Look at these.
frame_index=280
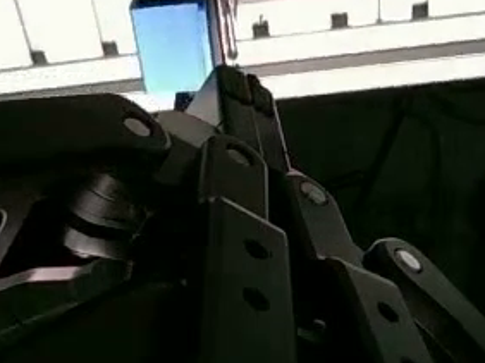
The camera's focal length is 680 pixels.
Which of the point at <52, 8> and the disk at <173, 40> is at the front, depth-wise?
It looks like the disk at <173, 40> is nearer.

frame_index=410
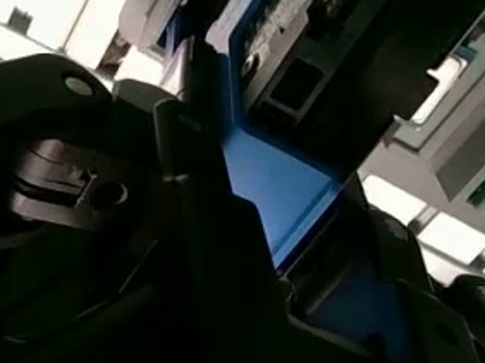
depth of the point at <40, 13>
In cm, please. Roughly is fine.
I'd estimate 26 centimetres.

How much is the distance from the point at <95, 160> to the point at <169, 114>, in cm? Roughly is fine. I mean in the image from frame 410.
Straight line: 2 centimetres.

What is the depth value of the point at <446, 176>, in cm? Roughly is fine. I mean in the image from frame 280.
Roughly 140 centimetres from the viewpoint.

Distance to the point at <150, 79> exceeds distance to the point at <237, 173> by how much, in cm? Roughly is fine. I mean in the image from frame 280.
Something like 7 centimetres.

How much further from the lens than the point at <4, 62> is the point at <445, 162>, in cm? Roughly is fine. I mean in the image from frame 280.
Depth difference is 103 centimetres.

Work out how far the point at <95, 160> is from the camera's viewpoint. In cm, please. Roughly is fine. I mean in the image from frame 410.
10 centimetres from the camera.

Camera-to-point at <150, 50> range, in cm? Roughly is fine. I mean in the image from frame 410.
Maybe 26 centimetres.

